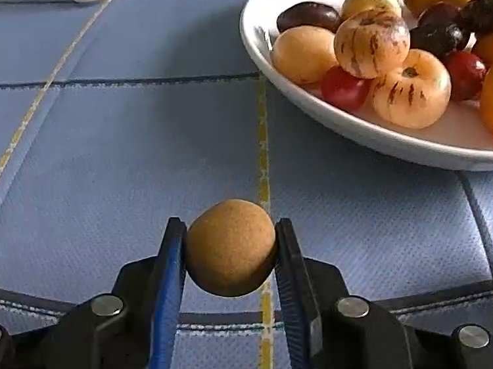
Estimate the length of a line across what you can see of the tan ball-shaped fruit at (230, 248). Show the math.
Real size ≈ 2.7 cm
Endpoints: (230, 199), (230, 297)
Size in the image = 297 - 199 = 98 px
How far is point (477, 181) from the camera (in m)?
0.19
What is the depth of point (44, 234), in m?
0.18
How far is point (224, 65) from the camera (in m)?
0.28
